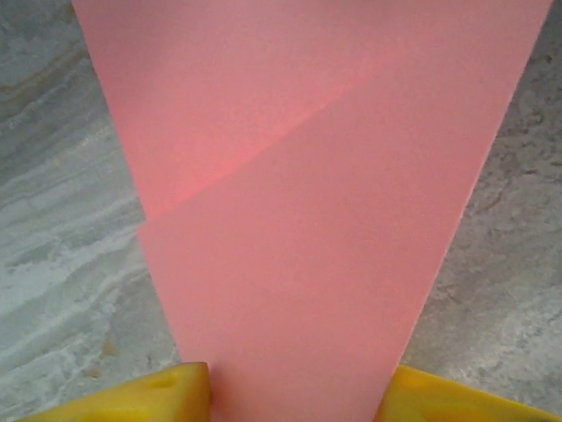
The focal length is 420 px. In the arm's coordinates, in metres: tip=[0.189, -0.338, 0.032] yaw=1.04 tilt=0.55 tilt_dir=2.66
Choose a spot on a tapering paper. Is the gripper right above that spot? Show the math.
Tapering paper: pixel (304, 183)
Going straight down, the gripper lands at: (283, 380)
Offset right in the image ≈ 0.006 m
Offset up in the image ≈ 0.045 m
Image right, in the arm's axes = (cos(yaw), sin(yaw)) = (cos(1.04), sin(1.04)) = (0.506, 0.862)
Image up, in the arm's axes = (-sin(yaw), cos(yaw)) = (-0.862, 0.506)
Move = offset right · image right + offset up · image up = 0.006 · (0.506, 0.862) + 0.045 · (-0.862, 0.506) = (-0.036, 0.028) m
New position = tip + move = (0.189, -0.338) + (-0.036, 0.028) = (0.153, -0.310) m
Length of the move = √((-0.036)² + 0.028²) = 0.046 m
Lined up (within 0.02 m)? 0.046 ≥ 0.02, so no
